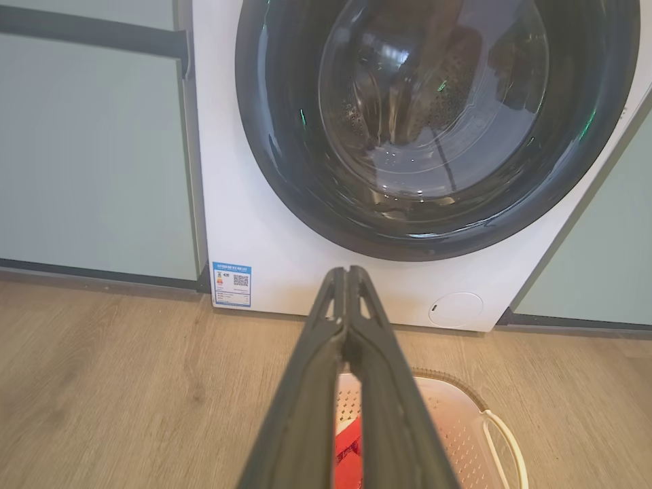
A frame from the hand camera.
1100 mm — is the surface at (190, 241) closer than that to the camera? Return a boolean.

True

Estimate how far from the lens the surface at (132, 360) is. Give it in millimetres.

601

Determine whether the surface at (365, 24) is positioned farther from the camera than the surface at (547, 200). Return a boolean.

False

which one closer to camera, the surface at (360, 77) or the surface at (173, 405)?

surface at (360, 77)

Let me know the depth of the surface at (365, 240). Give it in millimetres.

512

